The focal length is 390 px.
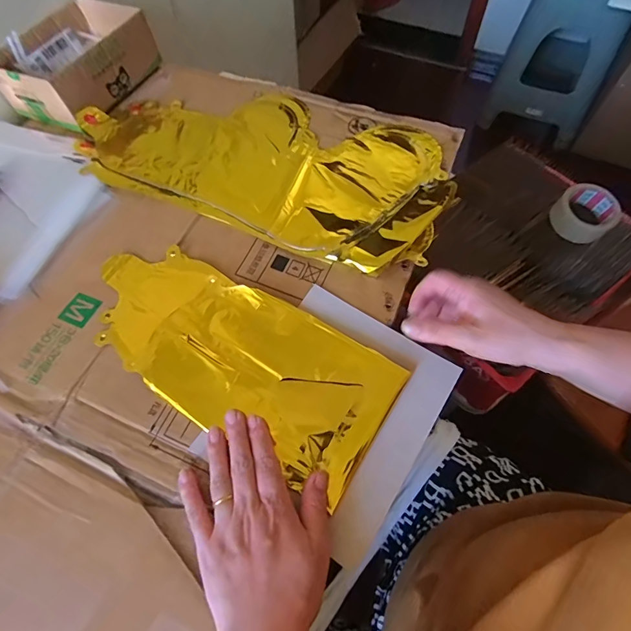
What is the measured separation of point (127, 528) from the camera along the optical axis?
1.007ft

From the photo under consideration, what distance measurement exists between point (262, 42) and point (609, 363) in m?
1.519

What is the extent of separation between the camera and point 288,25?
4.246ft

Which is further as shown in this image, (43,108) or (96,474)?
(43,108)

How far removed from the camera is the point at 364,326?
381 millimetres

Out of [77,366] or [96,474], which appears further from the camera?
[77,366]

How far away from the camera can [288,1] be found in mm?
1211

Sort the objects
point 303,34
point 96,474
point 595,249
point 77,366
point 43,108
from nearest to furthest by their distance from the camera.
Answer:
point 96,474 < point 77,366 < point 43,108 < point 595,249 < point 303,34

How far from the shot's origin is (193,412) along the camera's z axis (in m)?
0.345

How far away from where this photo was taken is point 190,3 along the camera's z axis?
50.91 inches

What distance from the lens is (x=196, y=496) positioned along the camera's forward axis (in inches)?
12.10

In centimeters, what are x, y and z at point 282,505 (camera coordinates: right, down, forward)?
(-2.5, 14.1, 28.8)

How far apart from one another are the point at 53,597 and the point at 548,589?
1.118ft

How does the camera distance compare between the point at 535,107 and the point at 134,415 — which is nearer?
the point at 134,415

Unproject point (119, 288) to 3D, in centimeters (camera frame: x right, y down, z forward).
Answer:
(-20.3, -2.8, 40.4)

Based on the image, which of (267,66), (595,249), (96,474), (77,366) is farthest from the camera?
(267,66)

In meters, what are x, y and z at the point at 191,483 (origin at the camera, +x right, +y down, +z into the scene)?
(-0.100, 0.135, 0.313)

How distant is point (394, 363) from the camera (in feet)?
1.182

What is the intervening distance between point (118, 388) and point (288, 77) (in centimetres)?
147.5

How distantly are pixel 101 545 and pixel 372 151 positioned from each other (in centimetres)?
48.9

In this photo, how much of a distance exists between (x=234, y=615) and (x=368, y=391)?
0.620 feet

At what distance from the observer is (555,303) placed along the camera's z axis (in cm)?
68.4

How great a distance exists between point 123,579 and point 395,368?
0.270 meters
